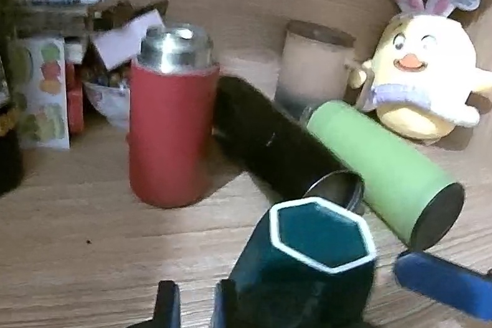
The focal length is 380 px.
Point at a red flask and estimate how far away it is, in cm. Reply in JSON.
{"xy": [172, 81], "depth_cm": 23.2}
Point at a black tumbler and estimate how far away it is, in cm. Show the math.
Location: (255, 131)
Edges: (259, 178), (301, 125)
Size in pixels = √((301 − 259)² + (178 − 125)²) = 68 px
Physical size ≈ 5.4 cm
Depth = focal length × physical size / size in pixels = 380 × 5.4 / 68 = 30.2 cm
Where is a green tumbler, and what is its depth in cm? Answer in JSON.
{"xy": [407, 191], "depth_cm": 26.2}
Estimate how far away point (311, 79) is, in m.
0.423
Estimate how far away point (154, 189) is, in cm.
28.2
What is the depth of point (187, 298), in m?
0.223
